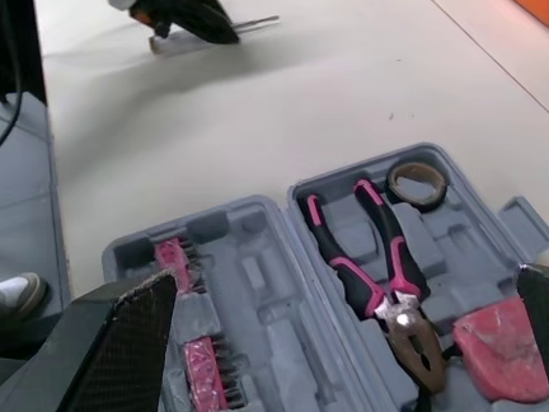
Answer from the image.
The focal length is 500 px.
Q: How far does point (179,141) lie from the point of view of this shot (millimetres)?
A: 426 mm
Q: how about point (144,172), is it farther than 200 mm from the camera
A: Yes
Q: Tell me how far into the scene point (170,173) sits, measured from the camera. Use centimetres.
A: 40.3 cm
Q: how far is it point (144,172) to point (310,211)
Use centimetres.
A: 14.8 cm
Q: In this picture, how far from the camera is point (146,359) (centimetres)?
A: 8.3 cm
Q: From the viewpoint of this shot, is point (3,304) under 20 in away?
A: No
